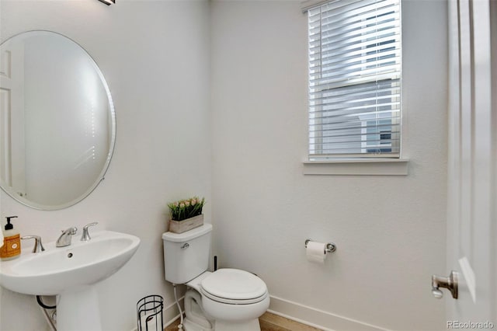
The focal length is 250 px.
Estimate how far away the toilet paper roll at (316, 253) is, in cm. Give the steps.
Edge pixels: (316, 241), (316, 262)
Real size ≈ 14.2 cm
Size in pixels = 262 - 241 = 21 px
Distance from the camera = focal length · real size / size in pixels = 250 · 14.2 / 21 = 169.0 cm
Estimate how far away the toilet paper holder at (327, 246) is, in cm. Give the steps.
Edge pixels: (304, 243), (336, 248)
Real size ≈ 22.5 cm
Size in pixels = √((336 - 304)² + (248 - 243)²) = 32 px
Distance from the camera = focal length · real size / size in pixels = 250 · 22.5 / 32 = 175.8 cm
